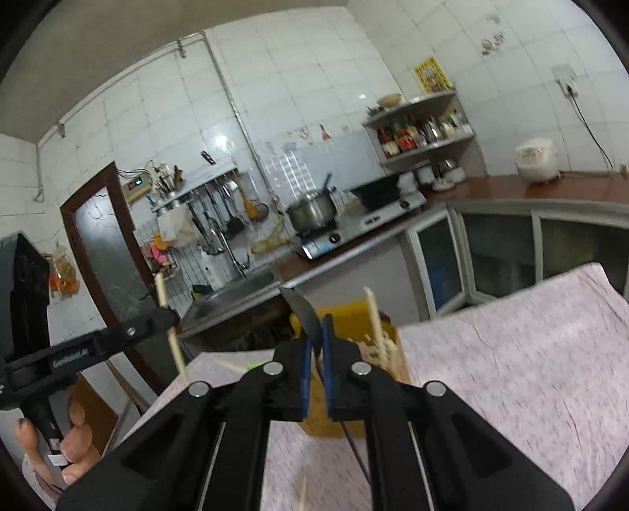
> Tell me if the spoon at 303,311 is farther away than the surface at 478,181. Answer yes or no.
no
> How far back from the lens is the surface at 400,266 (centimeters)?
about 118.8 cm
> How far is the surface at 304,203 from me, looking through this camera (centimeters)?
about 112.6 cm
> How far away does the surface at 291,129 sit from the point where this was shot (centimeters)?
about 142.4 cm
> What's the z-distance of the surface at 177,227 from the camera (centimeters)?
about 118.4 cm
